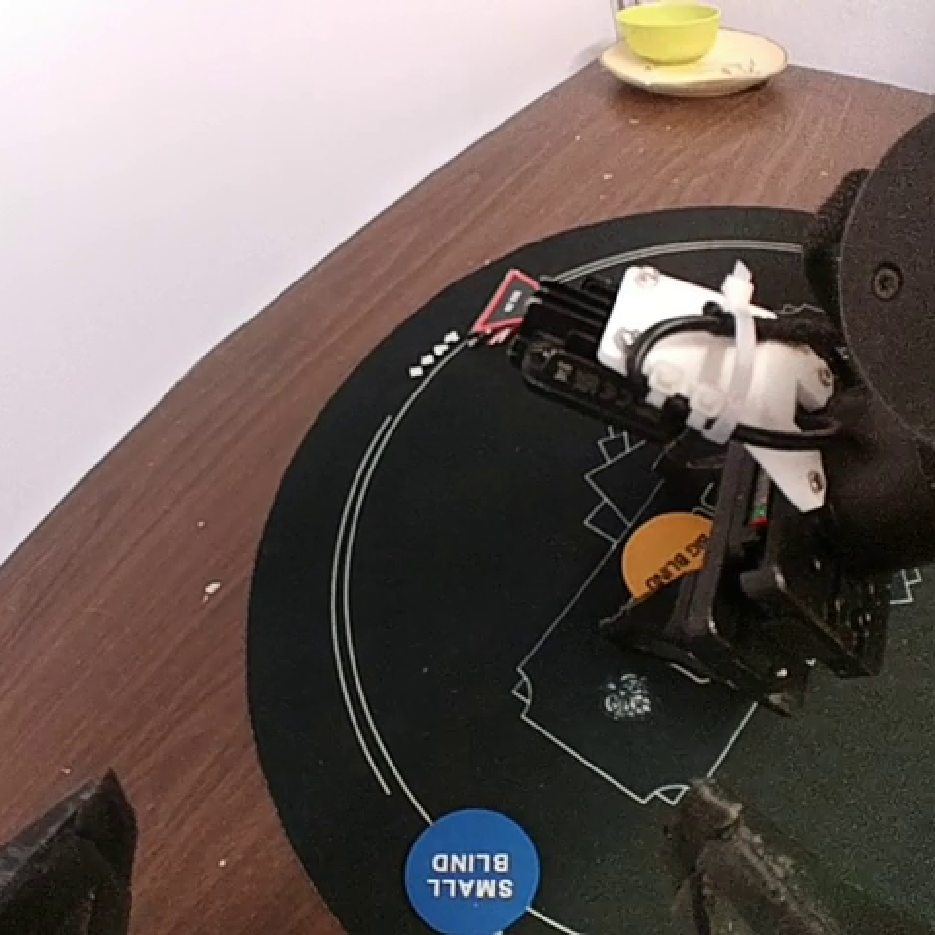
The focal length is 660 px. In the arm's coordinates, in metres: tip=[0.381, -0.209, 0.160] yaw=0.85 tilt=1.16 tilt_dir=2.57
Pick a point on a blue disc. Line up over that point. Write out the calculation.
Blue disc: pixel (474, 865)
Where the gripper would land: (533, 894)
Offset right in the image ~ -0.021 m
Offset up in the image ~ 0.012 m
Image right, in the arm's axes = (cos(yaw), sin(yaw)) = (cos(0.85), sin(0.85)) = (0.660, 0.751)
Image up, in the arm's axes = (-sin(yaw), cos(yaw)) = (-0.751, 0.660)
Move = offset right * image right + offset up * image up = -0.021 * (0.660, 0.751) + 0.012 * (-0.751, 0.660) = (-0.023, -0.008) m
Goal = tip + move = (0.381, -0.209) + (-0.023, -0.008) = (0.358, -0.217) m
Length of the move = sqrt((-0.023)**2 + (-0.008)**2) = 0.024 m
Lined up before moving (within 0.02 m)? 0.024 >= 0.02, so no
